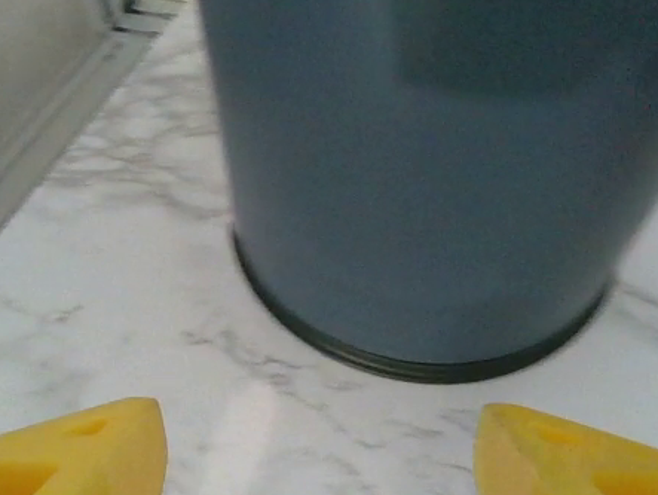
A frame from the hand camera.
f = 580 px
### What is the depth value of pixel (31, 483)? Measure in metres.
0.071

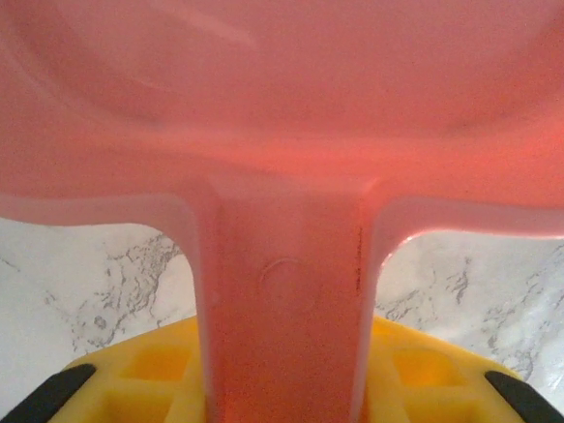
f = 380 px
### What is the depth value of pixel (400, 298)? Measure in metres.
0.113

